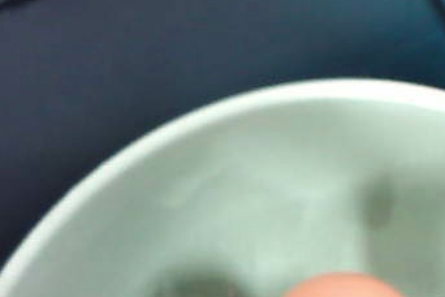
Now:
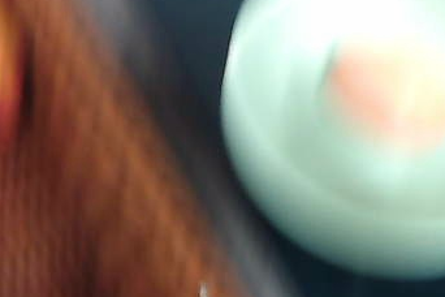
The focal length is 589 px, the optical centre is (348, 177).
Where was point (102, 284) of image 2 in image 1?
out of view
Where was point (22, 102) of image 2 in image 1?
out of view
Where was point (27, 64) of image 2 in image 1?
out of view
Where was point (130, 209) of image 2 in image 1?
out of view
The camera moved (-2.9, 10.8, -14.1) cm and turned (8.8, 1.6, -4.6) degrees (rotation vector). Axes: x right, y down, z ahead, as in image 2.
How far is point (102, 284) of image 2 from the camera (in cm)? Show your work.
Match in image 1: out of view, so can't triangulate
Estimated depth ≈ 23.1 cm
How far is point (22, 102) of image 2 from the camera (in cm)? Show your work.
Match in image 1: out of view, so can't triangulate
Estimated depth ≈ 23.2 cm
